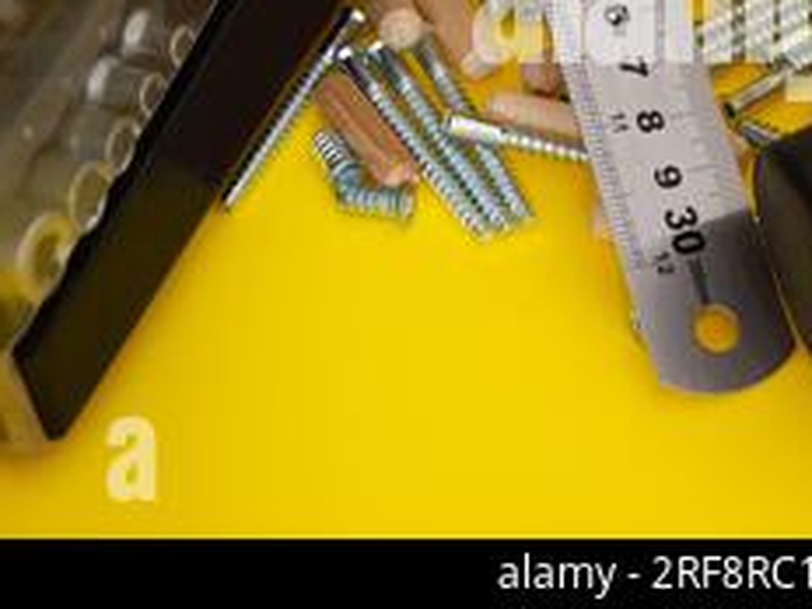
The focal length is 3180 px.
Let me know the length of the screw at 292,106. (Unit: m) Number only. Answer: 0.046
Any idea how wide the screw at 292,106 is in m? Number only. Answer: 0.003
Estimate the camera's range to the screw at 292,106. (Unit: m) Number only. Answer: 0.621
